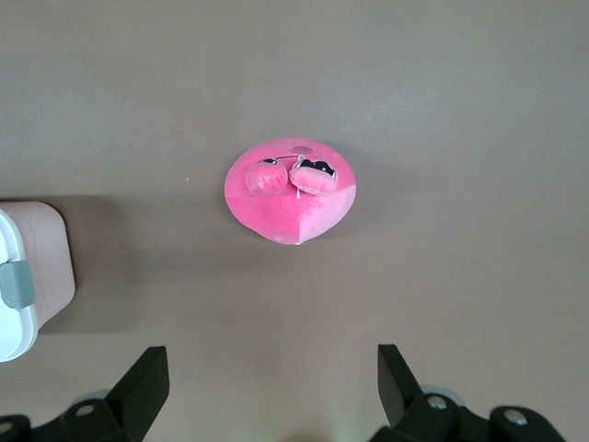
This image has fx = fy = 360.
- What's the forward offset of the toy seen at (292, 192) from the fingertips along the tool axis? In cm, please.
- In the pointing direction, the distance still to close between the jaws and the toy seen at (292, 192) is 27.7 centimetres.
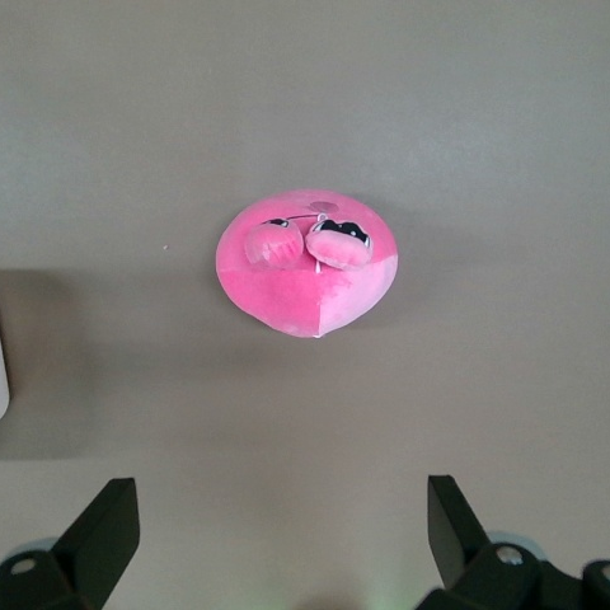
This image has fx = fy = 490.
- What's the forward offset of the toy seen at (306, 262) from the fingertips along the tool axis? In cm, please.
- In the pointing direction, the distance still to close between the jaws and the toy seen at (306, 262) is 27.4 centimetres.
